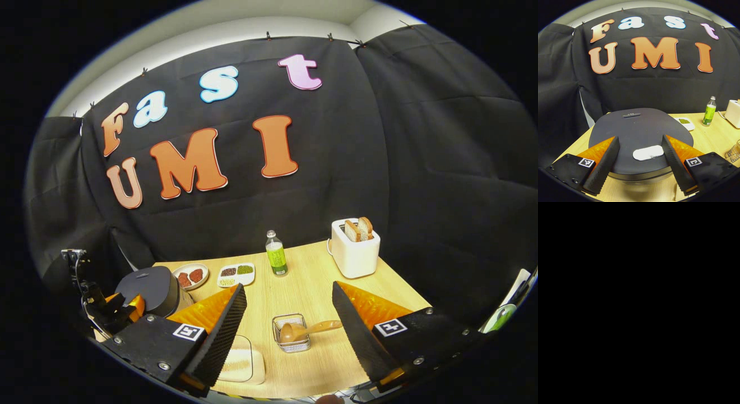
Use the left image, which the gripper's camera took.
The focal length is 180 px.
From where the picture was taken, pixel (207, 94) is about 68.5 cm away.
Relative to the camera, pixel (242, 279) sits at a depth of 64.0 cm.
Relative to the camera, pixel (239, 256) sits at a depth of 85.6 cm.
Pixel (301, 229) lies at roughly 88.4 cm from the camera.
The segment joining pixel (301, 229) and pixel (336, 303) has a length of 77.6 cm.
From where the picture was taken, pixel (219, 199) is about 82.7 cm away.
